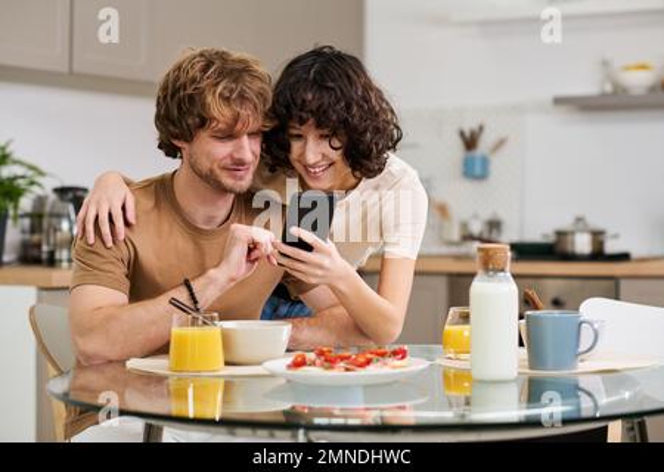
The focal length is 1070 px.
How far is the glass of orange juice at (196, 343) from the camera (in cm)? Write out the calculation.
Edge pixels: (196, 314), (196, 373)
Physical size: about 9.5 cm
Apparent size = 373 - 314 = 59 px
Distance = focal length * physical size / apparent size = 1070 * 9.5 / 59 = 172.3 cm
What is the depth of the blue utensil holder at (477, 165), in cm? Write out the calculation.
Edge pixels: (476, 151), (476, 180)
Physical size: about 13.5 cm
Apparent size = 180 - 151 = 29 px
Distance = focal length * physical size / apparent size = 1070 * 13.5 / 29 = 498.1 cm
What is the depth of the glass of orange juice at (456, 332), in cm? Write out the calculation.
Edge pixels: (456, 306), (456, 358)
Physical size: about 9.4 cm
Apparent size = 358 - 306 = 52 px
Distance = focal length * physical size / apparent size = 1070 * 9.4 / 52 = 193.4 cm
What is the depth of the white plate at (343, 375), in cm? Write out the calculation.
Edge pixels: (263, 366), (429, 366)
Physical size: about 24.3 cm
Apparent size = 429 - 263 = 166 px
Distance = focal length * physical size / apparent size = 1070 * 24.3 / 166 = 156.6 cm
